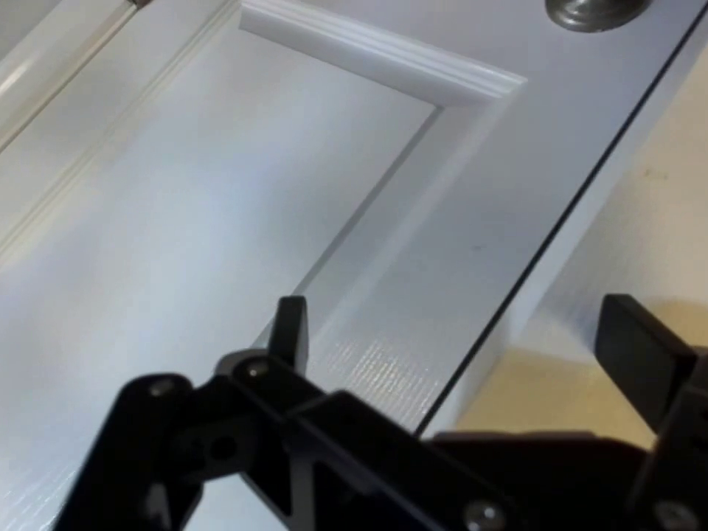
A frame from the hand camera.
Check if point column 442, row 234 is closer to camera than point column 28, row 115. Answer yes or no. Answer: yes
Between point column 611, row 41 and point column 317, row 44, which is further from where the shot was taken? Answer: point column 317, row 44
Is the separation between point column 528, row 266 and the camera under 150 millimetres? Answer yes or no. Answer: no
